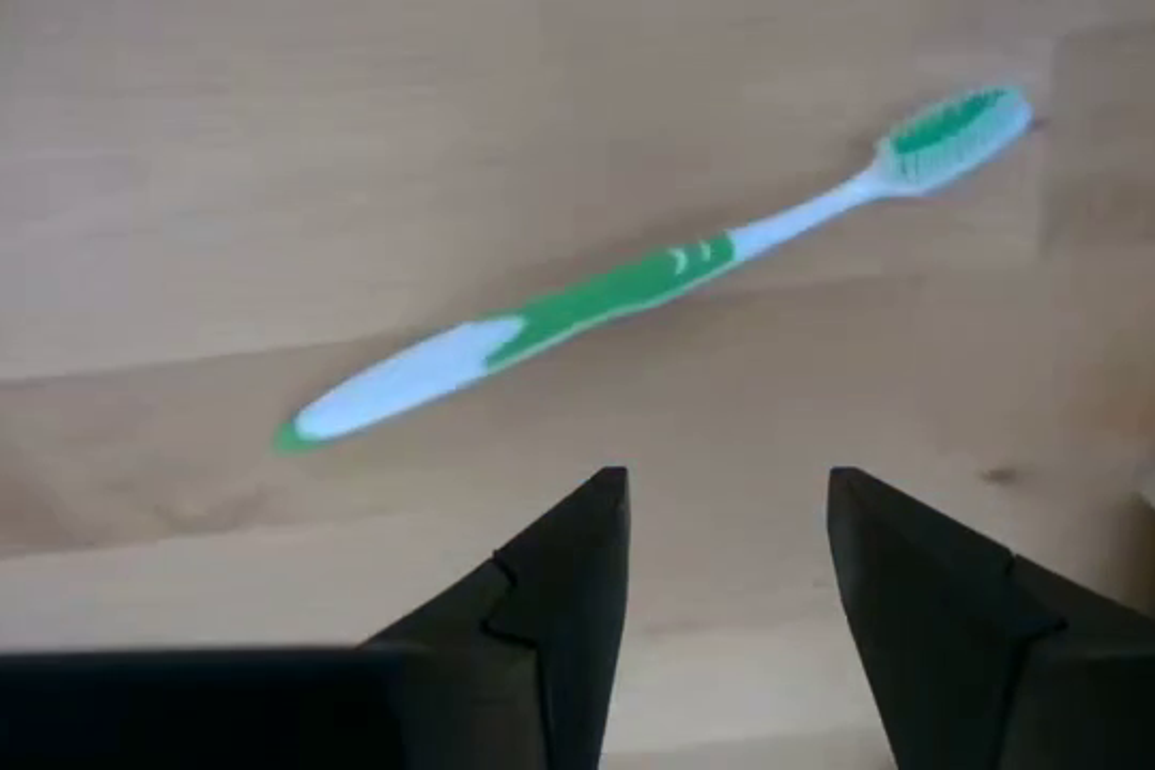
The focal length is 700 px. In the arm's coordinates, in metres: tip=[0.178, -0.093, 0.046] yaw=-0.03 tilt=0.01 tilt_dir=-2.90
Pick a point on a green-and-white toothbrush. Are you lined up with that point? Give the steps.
Green-and-white toothbrush: at (655, 274)
Where the gripper would land: (719, 363)
Offset right in the picture ~ -0.016 m
Offset up in the picture ~ 0.022 m
Picture right, in the arm's axes = (cos(yaw), sin(yaw)) = (cos(-0.03), sin(-0.03)) = (1.000, -0.030)
Picture up, in the arm's axes = (-sin(yaw), cos(yaw)) = (0.030, 1.000)
Move = offset right * picture right + offset up * picture up = -0.016 * (1.000, -0.030) + 0.022 * (0.030, 1.000) = (-0.015, 0.022) m
New position = tip + move = (0.178, -0.093) + (-0.015, 0.022) = (0.163, -0.071) m
Distance to move = sqrt((-0.015)**2 + 0.022**2) = 0.027 m
Lined up (within 0.02 m)? 0.027 >= 0.02, so no
